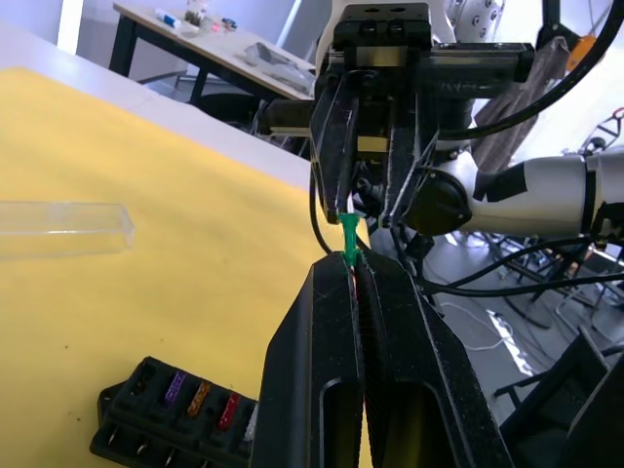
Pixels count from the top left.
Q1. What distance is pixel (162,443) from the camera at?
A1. It's about 18.6 cm away.

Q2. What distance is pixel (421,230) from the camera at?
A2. It's about 34.9 cm away.

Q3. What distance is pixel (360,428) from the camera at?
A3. It's about 6.1 cm away.

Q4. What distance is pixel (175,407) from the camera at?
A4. It's about 19.7 cm away.

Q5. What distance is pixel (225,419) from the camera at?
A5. It's about 20.0 cm away.

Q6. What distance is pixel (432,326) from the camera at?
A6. It's about 6.8 cm away.

